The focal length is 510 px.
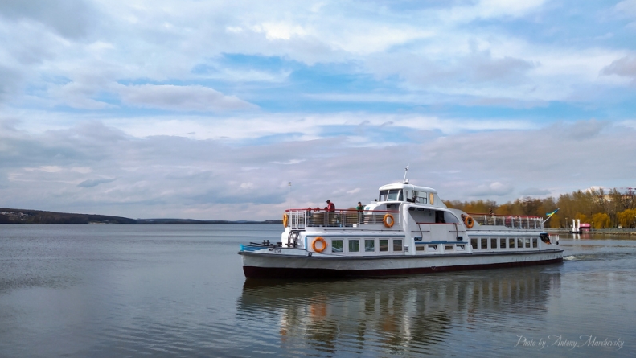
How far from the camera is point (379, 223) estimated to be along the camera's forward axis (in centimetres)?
3054

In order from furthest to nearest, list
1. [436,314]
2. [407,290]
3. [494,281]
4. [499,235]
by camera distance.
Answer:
1. [499,235]
2. [494,281]
3. [407,290]
4. [436,314]

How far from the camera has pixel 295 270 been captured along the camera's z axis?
27.2m

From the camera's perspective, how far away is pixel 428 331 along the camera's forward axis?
666 inches

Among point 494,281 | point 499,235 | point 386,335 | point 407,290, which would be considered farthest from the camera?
point 499,235

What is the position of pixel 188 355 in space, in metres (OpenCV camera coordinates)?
(-3.59, 4.88, 14.01)

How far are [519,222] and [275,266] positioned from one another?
2222 cm

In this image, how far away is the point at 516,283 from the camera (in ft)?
96.5

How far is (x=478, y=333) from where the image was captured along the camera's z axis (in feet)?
54.5

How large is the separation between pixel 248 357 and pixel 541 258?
3187 cm

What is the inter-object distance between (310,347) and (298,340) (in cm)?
84

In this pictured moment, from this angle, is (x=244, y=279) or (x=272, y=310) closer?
(x=272, y=310)

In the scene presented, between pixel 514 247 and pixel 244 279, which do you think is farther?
pixel 514 247

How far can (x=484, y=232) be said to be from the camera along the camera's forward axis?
34.8 meters

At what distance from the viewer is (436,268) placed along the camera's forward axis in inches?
1242

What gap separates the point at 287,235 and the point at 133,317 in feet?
37.5

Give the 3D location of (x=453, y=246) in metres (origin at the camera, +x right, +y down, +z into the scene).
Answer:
(8.81, 4.42, 32.98)

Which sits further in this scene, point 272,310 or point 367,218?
point 367,218

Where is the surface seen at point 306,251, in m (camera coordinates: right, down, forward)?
(-0.61, 3.92, 27.31)

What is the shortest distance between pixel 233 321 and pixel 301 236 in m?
10.3

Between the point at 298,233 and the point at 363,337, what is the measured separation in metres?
13.1

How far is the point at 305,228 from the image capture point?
2863cm

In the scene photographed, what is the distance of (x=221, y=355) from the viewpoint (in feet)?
45.7
